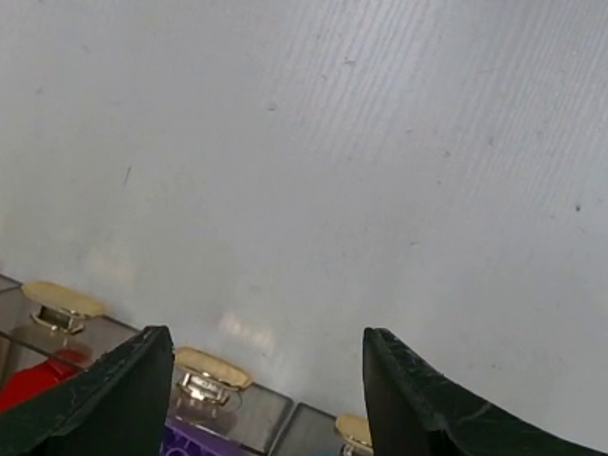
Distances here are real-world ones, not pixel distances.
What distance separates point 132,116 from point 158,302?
9.5 cm

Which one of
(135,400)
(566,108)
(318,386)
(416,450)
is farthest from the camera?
(318,386)

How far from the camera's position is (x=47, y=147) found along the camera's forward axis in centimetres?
31.9

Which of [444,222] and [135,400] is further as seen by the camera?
[444,222]

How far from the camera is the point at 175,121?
1.003ft

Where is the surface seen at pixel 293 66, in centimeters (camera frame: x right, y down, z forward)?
(-0.5, -7.6, 29.4)

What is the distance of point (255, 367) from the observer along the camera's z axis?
0.308 meters

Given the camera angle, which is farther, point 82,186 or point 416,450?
point 82,186

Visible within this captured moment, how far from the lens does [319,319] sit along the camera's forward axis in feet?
0.986

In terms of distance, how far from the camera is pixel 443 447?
0.248 ft

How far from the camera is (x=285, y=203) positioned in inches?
11.78

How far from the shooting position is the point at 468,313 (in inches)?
11.35

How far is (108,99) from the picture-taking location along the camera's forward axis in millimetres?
311

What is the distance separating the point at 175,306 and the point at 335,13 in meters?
0.163

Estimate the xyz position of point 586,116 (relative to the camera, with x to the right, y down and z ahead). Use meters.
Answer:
(0.124, -0.048, 0.274)

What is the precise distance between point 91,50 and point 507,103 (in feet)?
0.665

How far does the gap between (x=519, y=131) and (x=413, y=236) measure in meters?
0.066

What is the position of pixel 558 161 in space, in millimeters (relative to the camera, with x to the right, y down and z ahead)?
(113, -29, 277)

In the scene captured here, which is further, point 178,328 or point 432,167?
point 178,328

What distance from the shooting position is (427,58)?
0.283 m

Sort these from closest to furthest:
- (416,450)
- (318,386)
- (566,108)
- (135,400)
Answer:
(416,450) → (135,400) → (566,108) → (318,386)

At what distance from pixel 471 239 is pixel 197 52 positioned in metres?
0.158

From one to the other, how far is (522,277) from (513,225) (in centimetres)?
2.4
